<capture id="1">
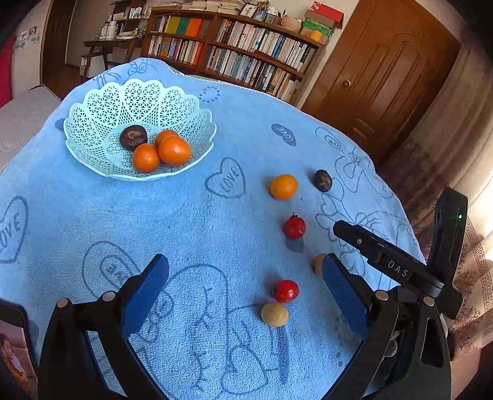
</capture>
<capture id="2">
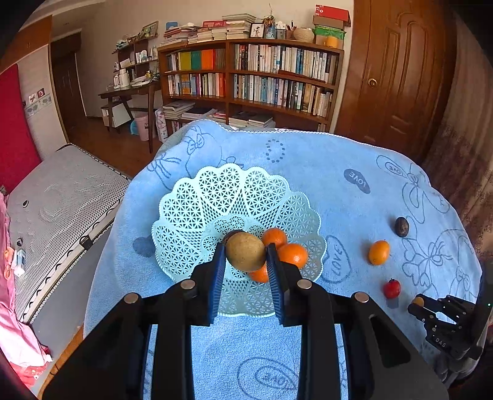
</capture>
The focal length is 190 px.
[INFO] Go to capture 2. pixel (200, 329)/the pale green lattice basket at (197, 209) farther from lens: the pale green lattice basket at (197, 209)
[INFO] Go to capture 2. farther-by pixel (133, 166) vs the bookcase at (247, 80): 46.6 centimeters
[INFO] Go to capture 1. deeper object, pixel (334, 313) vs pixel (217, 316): pixel (334, 313)
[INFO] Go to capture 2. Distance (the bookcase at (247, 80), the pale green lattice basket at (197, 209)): 137.4 centimeters
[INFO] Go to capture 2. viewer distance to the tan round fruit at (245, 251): 11.4 centimeters
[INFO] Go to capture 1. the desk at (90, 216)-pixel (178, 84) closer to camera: the desk at (90, 216)
